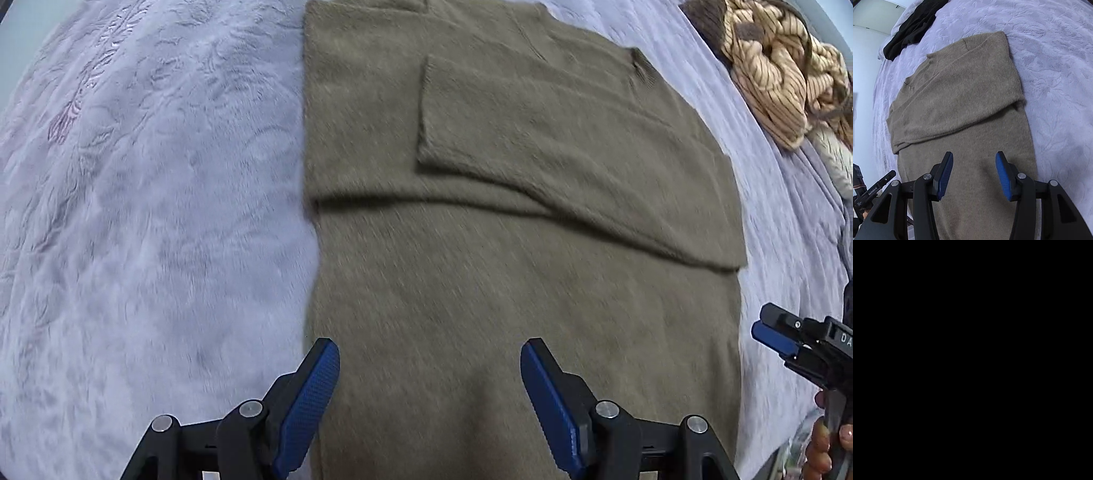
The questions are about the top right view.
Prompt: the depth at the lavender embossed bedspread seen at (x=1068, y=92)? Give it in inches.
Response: 4.4 in

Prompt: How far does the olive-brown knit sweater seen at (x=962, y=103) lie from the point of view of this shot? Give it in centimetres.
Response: 19.2 cm

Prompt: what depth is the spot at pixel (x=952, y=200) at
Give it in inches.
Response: 6.9 in

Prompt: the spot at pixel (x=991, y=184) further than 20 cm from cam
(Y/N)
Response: N

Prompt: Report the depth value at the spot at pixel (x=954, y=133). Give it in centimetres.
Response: 19.4 cm

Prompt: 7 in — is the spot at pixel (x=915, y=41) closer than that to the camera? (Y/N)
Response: N

